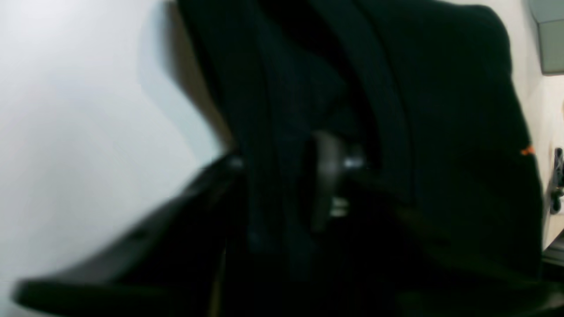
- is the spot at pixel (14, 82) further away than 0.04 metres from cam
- Yes.
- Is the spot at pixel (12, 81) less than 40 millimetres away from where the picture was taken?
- No.
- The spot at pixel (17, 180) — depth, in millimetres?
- About 74 millimetres.
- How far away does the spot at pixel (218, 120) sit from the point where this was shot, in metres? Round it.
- About 0.10 metres.
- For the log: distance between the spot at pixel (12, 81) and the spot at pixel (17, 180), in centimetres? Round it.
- About 3 centimetres.
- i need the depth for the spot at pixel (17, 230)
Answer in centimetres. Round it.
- About 8 centimetres.
